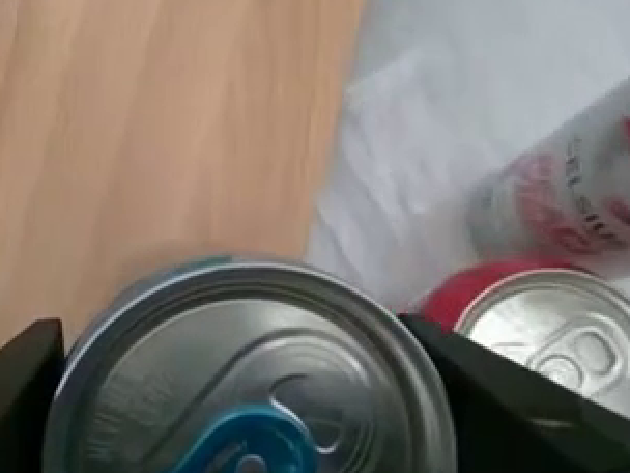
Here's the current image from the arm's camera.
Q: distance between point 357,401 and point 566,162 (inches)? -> around 6.1 inches
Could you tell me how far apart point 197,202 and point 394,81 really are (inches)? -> around 4.5 inches
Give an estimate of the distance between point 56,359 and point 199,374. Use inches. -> around 0.8 inches
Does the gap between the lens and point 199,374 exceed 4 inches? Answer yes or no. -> no
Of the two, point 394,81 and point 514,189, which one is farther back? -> point 394,81
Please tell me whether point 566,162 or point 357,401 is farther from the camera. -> point 566,162
